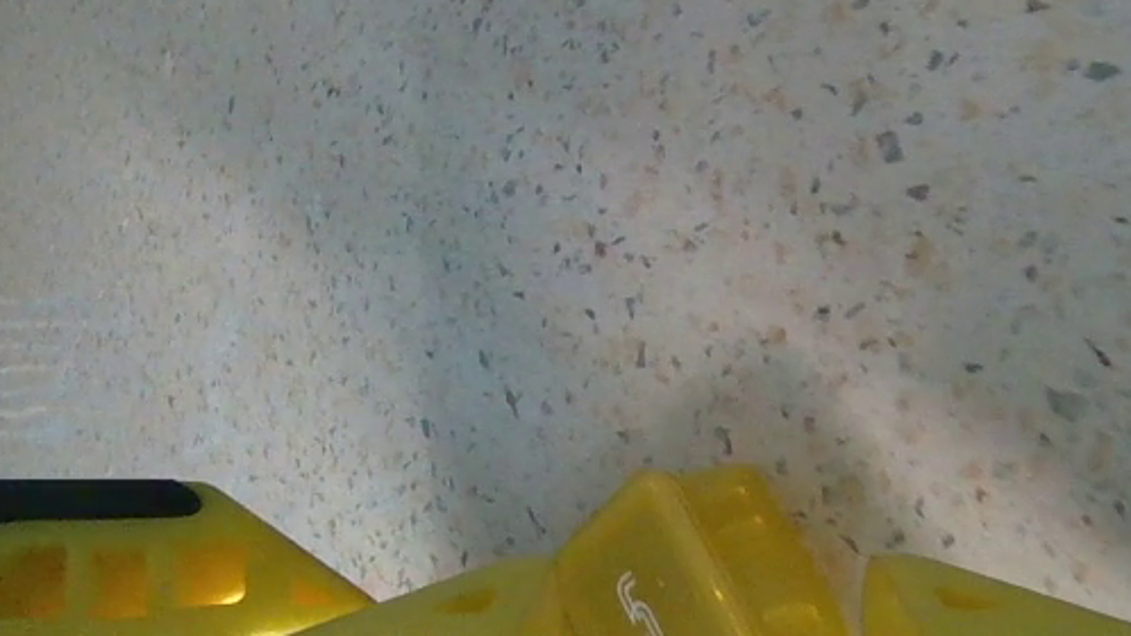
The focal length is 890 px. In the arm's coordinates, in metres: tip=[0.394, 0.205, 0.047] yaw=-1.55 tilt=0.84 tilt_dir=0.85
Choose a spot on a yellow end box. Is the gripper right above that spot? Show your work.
Yellow end box: pixel (696, 634)
Going straight down, the gripper lands at: (882, 533)
Gap right in the picture ≈ -0.013 m
Gap up in the picture ≈ -0.011 m
Picture right, in the arm's axes = (cos(yaw), sin(yaw)) = (cos(-1.55), sin(-1.55)) = (0.021, -1.000)
Picture up, in the arm's axes = (-sin(yaw), cos(yaw)) = (1.000, 0.021)
Move = gap right · picture right + gap up · picture up = -0.013 · (0.021, -1.000) + (-0.011) · (1.000, 0.021) = (-0.011, 0.013) m
Target = tip + move = (0.394, 0.205) + (-0.011, 0.013) = (0.383, 0.218) m
Length of the move = √((-0.011)² + 0.013²) = 0.017 m
Lined up (within 0.02 m)? 0.017 < 0.02, so yes
